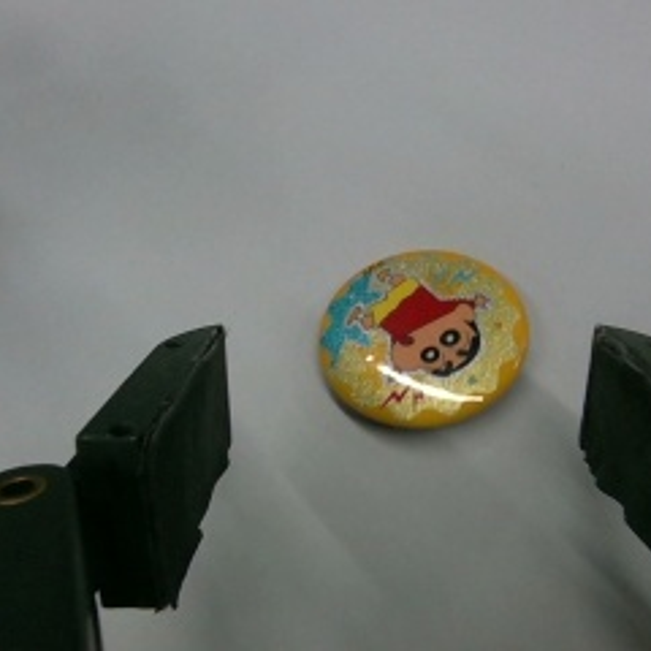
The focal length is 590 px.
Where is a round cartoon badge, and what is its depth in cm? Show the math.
Location: (424, 329)
Edges: (321, 339), (527, 339)
Apparent size = 527 - 321 = 206 px
True size ≈ 4.3 cm
Distance from the camera = focal length · true size / apparent size = 590 · 4.3 / 206 = 12.3 cm
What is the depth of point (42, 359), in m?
0.139
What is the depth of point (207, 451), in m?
0.082
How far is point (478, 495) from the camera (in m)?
0.112
